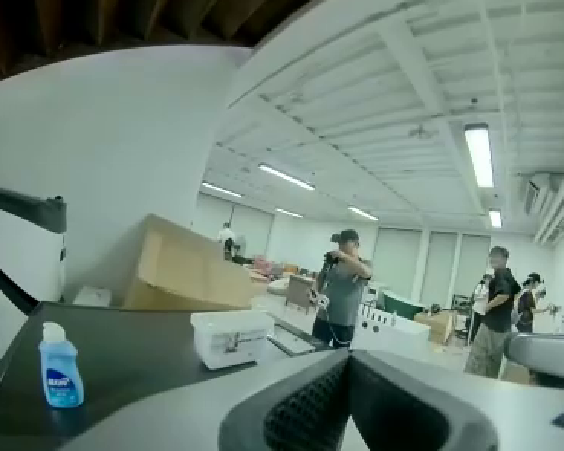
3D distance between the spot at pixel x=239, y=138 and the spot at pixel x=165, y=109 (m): 2.38
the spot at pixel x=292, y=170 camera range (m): 4.33
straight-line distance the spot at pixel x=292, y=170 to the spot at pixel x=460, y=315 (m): 4.43
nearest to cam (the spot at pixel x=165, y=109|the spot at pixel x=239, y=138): spot at pixel x=165, y=109
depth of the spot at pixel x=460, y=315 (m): 3.45
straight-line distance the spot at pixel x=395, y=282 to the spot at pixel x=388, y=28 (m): 4.62
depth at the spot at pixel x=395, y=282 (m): 4.47
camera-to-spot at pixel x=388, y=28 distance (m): 0.97
